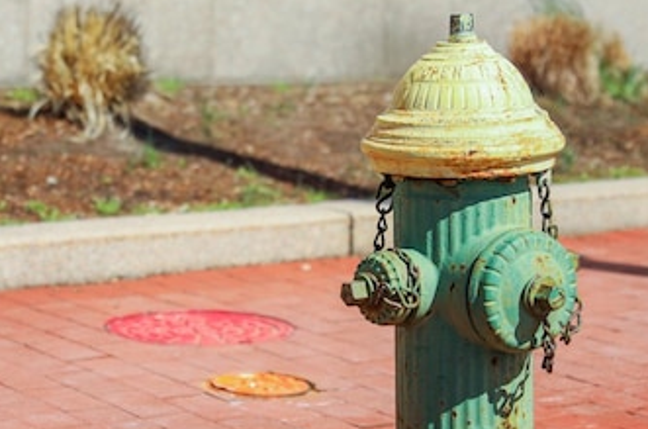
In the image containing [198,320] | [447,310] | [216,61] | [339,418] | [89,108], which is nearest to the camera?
[447,310]

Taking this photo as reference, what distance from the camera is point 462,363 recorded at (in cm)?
534

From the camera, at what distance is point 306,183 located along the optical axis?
34.5ft

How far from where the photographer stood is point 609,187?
1055 cm

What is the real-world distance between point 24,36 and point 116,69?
147 centimetres

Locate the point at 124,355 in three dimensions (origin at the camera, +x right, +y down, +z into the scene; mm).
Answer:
(-800, 564, 7483)

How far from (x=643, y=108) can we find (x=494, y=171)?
804 cm

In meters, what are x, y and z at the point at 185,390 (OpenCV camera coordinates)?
(-0.52, 0.66, 6.97)

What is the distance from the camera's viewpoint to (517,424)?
17.8 feet

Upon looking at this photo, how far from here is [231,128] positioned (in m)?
11.7

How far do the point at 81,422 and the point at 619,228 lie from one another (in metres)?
4.79

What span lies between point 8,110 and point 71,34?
33.2 inches

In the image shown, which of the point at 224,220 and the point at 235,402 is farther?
the point at 224,220

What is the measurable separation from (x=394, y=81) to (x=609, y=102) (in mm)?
1578

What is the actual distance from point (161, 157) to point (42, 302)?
246cm

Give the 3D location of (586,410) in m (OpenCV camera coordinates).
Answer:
(0.94, 0.71, 6.77)

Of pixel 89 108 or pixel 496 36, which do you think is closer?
pixel 89 108

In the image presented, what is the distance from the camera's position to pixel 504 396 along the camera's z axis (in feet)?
17.6

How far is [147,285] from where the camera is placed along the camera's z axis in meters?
8.85

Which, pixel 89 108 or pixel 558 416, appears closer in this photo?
pixel 558 416

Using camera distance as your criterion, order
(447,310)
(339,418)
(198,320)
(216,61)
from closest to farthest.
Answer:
(447,310) < (339,418) < (198,320) < (216,61)

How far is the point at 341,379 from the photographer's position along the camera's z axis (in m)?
7.20

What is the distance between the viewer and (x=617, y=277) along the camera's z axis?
9.25m
